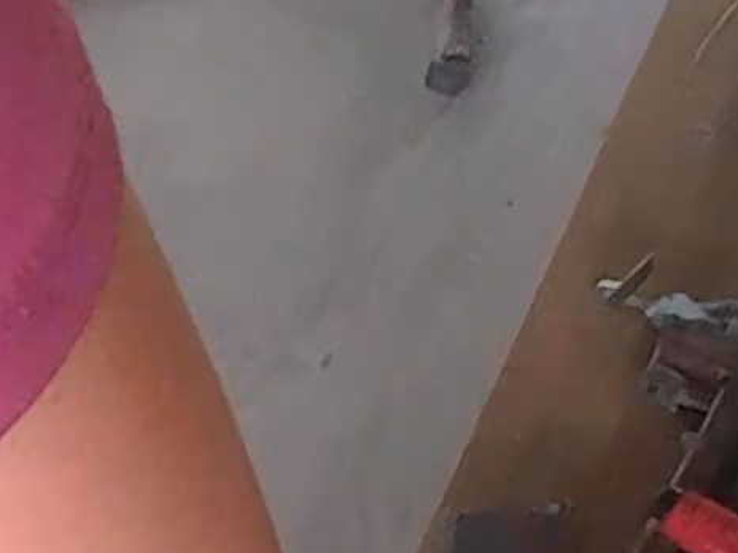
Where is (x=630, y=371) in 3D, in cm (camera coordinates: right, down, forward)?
(20.4, 7.4, 83.7)

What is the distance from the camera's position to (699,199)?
1097 mm

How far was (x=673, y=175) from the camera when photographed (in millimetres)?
1146

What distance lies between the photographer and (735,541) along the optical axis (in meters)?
0.629

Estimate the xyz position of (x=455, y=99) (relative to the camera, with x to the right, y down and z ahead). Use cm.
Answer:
(20.9, -42.2, 263.9)

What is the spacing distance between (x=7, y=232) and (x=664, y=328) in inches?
29.74

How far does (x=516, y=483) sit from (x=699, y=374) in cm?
15.8

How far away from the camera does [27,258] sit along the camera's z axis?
0.462 feet

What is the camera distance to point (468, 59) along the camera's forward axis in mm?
2652

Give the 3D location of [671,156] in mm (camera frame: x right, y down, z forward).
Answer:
(324, -126, 1168)

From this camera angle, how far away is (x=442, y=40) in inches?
108.55

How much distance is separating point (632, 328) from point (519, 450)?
0.134 m

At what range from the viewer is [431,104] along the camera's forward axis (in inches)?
105.93

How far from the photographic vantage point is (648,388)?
32.02 inches

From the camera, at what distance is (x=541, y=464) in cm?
81.5
